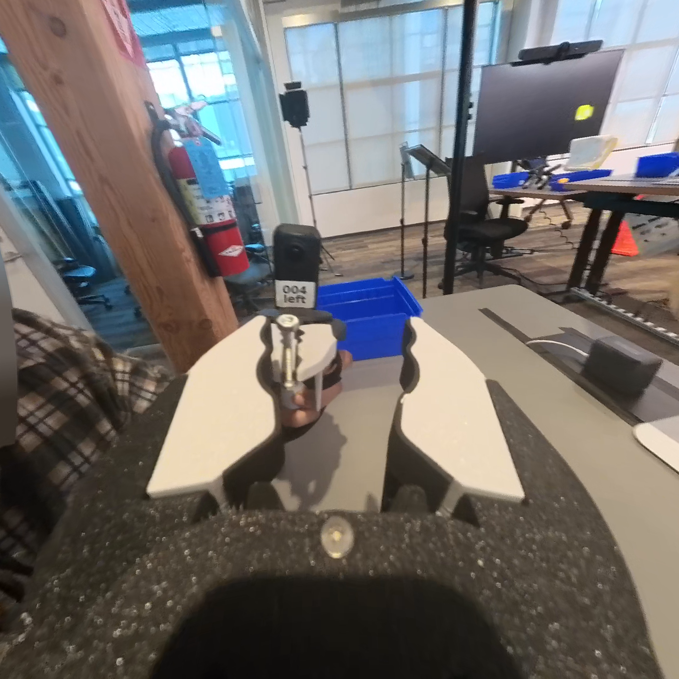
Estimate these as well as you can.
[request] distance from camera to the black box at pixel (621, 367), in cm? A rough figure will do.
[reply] It's about 43cm away.
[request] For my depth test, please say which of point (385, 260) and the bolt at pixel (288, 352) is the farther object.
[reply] Point (385, 260) is further.
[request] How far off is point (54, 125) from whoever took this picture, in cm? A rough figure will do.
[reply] 55cm from the camera.
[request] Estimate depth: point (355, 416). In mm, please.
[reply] Maybe 468mm.
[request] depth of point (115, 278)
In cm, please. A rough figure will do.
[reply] About 415cm.
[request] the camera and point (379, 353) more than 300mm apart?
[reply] yep
